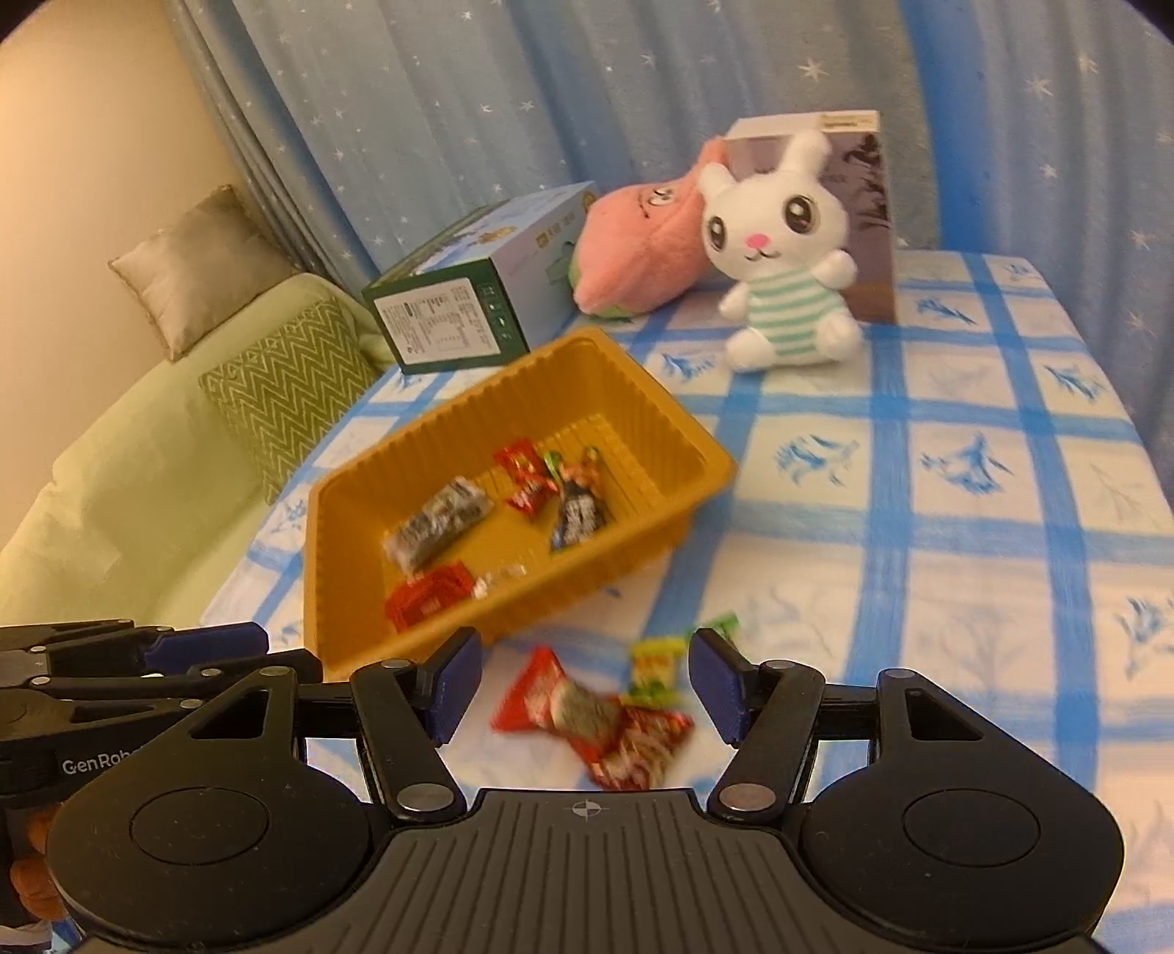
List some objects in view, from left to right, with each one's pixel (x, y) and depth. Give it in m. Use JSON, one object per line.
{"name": "beige pillow", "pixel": [195, 273], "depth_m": 1.075}
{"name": "green zigzag pillow", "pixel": [283, 394], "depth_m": 1.131}
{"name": "red snack packet", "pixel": [414, 601], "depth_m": 0.348}
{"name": "green cardboard box", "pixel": [492, 288], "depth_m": 0.507}
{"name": "red snack packet", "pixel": [533, 480], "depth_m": 0.392}
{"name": "red snack packet", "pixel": [544, 698], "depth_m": 0.256}
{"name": "yellow plastic bin", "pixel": [580, 389], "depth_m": 0.438}
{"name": "pink plush toy", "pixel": [639, 247], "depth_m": 0.485}
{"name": "red snack packet", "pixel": [649, 740], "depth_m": 0.251}
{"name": "green snack packet", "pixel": [726, 625], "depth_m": 0.281}
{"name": "white bunny plush toy", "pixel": [781, 234], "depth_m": 0.347}
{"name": "brown cardboard box", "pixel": [855, 172], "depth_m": 0.340}

